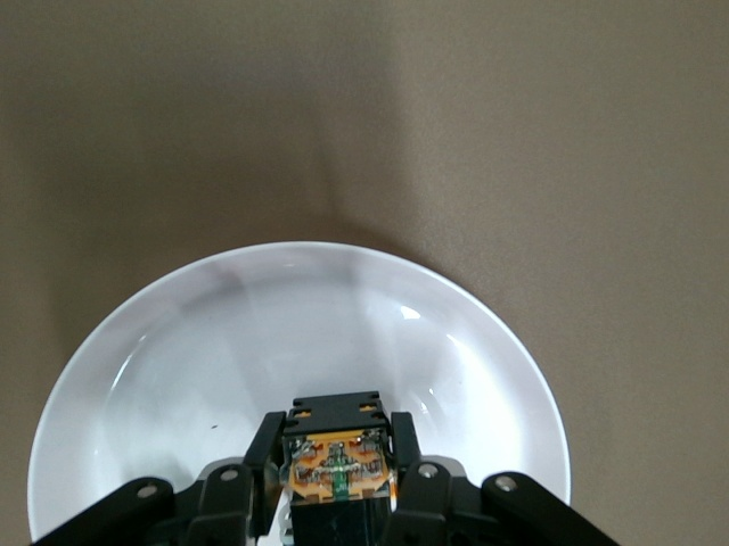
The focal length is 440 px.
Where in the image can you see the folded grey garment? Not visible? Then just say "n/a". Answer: n/a
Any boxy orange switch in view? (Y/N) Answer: Y
